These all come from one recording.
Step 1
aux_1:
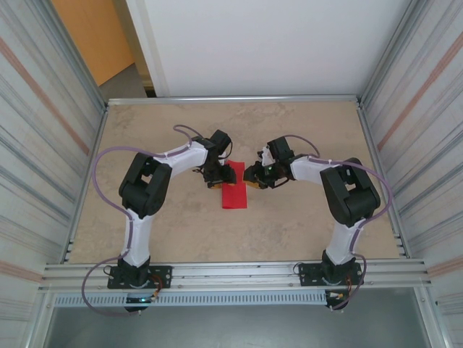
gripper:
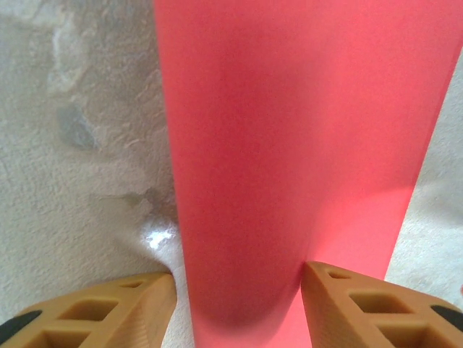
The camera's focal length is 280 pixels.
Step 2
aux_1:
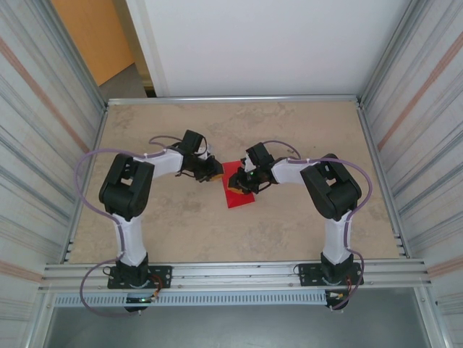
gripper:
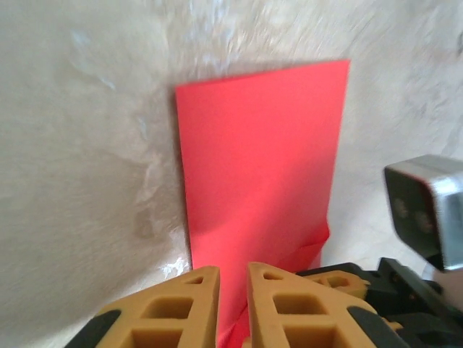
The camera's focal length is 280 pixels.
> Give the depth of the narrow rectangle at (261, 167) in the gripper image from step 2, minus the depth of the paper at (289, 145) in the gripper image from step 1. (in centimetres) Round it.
4
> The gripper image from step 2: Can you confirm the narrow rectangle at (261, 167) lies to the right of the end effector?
yes
